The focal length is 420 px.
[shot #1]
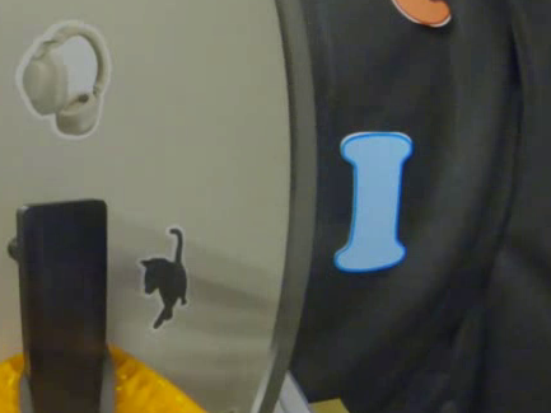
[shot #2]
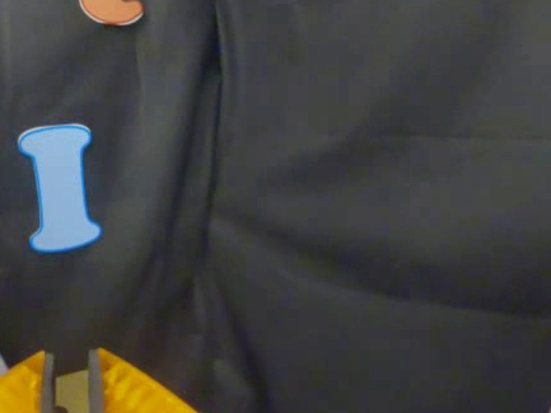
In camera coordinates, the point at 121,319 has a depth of thirty-four inches.
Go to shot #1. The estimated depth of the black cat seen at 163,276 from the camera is seven inches.
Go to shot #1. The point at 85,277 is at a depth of four inches.
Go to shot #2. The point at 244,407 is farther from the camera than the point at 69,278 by ten inches.
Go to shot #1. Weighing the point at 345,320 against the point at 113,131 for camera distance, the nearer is the point at 113,131.
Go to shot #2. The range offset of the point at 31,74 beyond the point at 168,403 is twenty-two inches.
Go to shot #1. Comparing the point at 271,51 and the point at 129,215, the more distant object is the point at 271,51.
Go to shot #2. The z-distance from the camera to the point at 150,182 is thirty-two inches.
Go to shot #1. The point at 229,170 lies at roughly eight inches from the camera.
